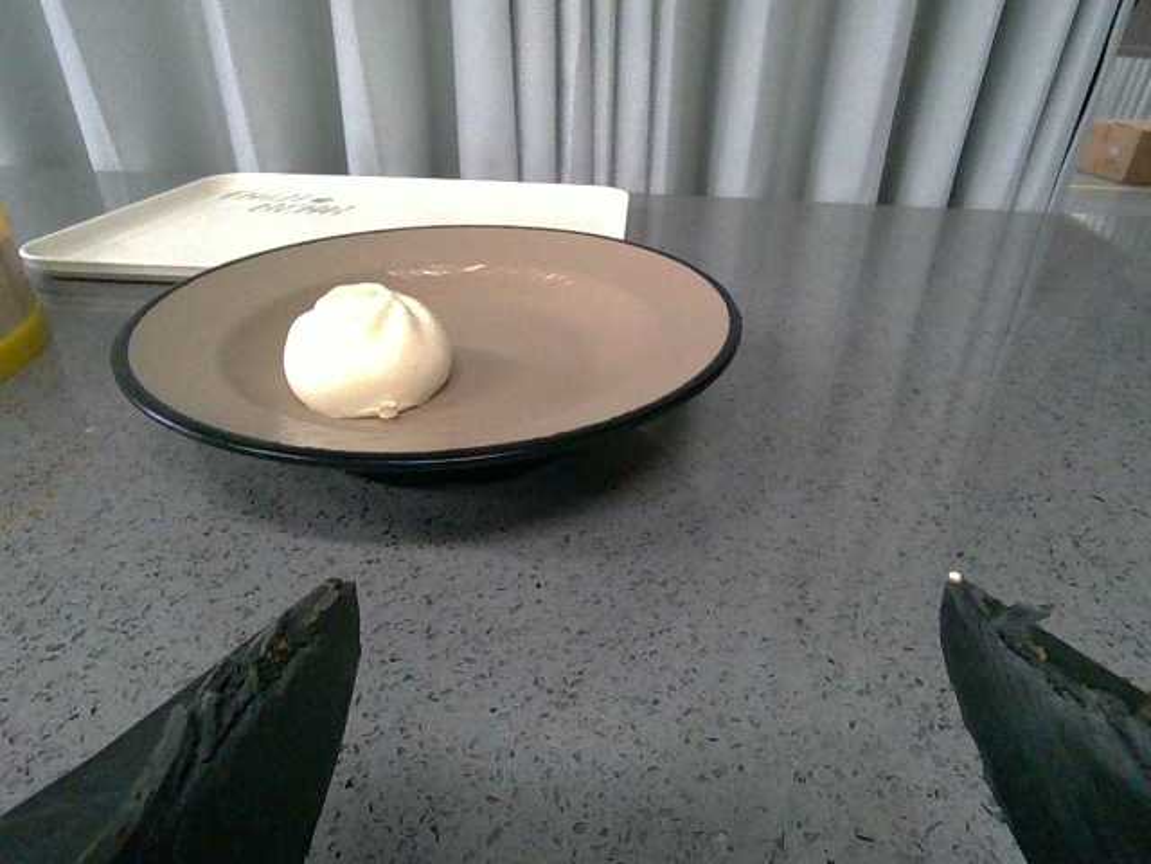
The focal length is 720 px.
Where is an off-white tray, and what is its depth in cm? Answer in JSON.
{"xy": [216, 225], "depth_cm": 55.8}
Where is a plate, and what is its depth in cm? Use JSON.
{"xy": [576, 315], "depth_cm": 31.8}
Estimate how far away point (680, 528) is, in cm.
23.4
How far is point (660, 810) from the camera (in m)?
0.150
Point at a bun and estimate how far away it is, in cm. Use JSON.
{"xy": [367, 350], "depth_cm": 23.1}
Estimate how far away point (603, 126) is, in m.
0.668
